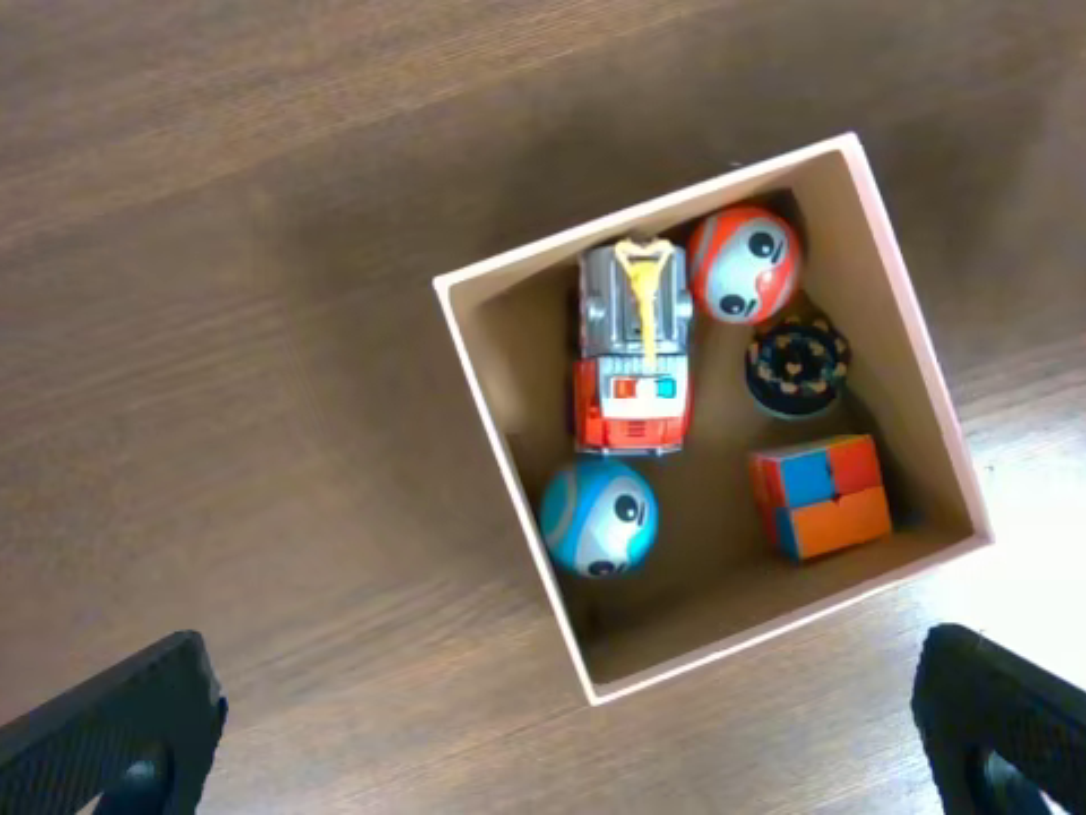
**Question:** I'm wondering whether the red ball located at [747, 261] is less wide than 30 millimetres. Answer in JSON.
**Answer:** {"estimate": false}

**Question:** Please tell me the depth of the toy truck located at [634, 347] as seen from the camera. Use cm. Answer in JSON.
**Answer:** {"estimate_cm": 33}

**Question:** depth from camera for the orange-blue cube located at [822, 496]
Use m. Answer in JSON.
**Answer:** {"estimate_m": 0.36}

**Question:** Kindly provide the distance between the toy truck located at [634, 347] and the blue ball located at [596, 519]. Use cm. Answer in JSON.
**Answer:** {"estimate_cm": 8}

